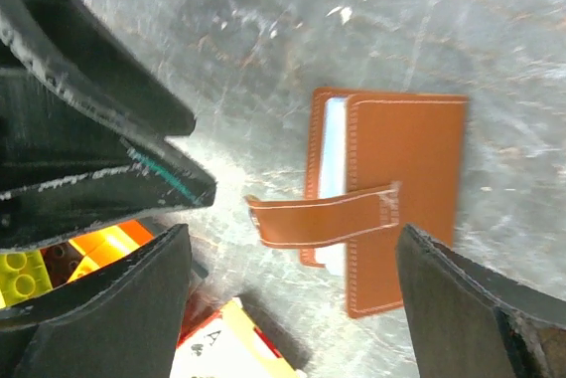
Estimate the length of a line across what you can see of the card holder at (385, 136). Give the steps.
Physical span ≈ 8.5 cm
Edges: (344, 275), (363, 91)
Span in the image = sqrt((363 - 344)^2 + (275 - 91)^2) = 185 px
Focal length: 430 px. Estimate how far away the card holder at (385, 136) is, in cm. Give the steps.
Depth = focal length * physical span / span in the image = 430 * 8.5 / 185 = 19.8 cm
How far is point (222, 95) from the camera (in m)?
0.26
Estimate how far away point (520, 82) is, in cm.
22.2
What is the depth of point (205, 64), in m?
0.26
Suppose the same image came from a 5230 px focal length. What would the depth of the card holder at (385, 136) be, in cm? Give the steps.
Depth = focal length * physical span / span in the image = 5230 * 8.5 / 185 = 240.3 cm
